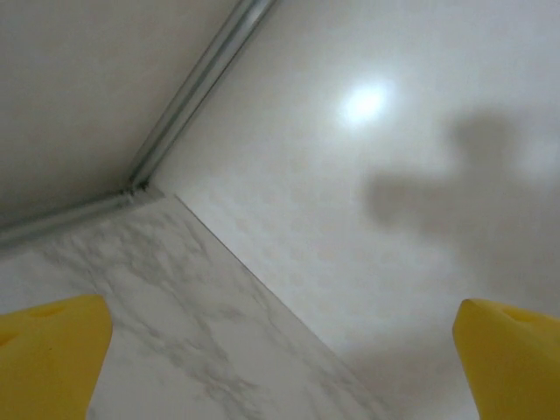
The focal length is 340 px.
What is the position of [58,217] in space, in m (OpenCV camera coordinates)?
(-0.275, 0.011, 0.423)

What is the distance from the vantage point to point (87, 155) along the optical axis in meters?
0.45

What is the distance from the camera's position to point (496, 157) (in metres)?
0.43

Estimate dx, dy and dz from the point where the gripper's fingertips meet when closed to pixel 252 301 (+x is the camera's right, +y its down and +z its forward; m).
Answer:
(-0.042, 0.115, 0.439)

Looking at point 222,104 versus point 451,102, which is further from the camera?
point 222,104

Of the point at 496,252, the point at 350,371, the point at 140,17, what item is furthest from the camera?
the point at 350,371

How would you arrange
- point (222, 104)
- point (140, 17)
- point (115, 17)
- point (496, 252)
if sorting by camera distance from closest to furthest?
1. point (115, 17)
2. point (140, 17)
3. point (496, 252)
4. point (222, 104)

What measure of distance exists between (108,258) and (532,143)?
532 millimetres

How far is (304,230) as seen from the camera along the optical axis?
1.770 ft

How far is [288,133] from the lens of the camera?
50.6 centimetres

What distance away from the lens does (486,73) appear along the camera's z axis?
407 mm

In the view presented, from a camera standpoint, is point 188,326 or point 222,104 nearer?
point 188,326

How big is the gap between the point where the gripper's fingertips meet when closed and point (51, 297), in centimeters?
33.2

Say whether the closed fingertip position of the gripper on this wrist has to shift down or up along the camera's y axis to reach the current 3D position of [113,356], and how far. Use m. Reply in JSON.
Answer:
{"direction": "down", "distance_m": 0.116}

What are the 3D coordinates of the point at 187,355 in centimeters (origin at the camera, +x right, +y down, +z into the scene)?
(-10.5, 16.9, 39.1)

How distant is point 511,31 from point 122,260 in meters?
0.53

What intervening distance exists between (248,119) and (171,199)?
0.628ft

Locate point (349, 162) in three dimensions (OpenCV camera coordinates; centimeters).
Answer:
(10.1, -6.6, 48.9)

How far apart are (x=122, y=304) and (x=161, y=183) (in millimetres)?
267

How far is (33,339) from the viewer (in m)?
0.07

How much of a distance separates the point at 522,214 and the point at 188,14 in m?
0.48

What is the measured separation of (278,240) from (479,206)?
0.29 m

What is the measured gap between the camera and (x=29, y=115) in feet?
1.06

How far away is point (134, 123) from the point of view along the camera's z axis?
472 millimetres

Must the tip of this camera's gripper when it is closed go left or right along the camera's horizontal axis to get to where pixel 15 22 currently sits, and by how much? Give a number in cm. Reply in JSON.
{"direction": "left", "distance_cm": 19.2}

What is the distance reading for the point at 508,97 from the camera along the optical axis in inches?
16.00

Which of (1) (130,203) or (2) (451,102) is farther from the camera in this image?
(1) (130,203)
